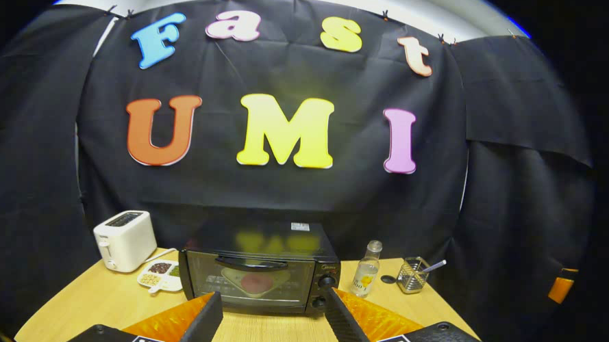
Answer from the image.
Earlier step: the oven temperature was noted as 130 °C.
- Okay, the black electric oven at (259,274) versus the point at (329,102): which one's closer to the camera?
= black electric oven at (259,274)
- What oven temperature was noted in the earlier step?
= The oven temperature was noted as 130 °C.
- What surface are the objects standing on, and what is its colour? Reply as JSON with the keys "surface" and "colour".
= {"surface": "table", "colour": "light wood"}
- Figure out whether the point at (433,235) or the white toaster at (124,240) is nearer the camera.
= white toaster at (124,240)
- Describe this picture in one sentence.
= A black toaster oven, a white toaster, a sectioned dish, a clear bottle and a metal mesh cup stand in front of a black curtain with big colourful letters, with gripper fingers showing at the bottom.
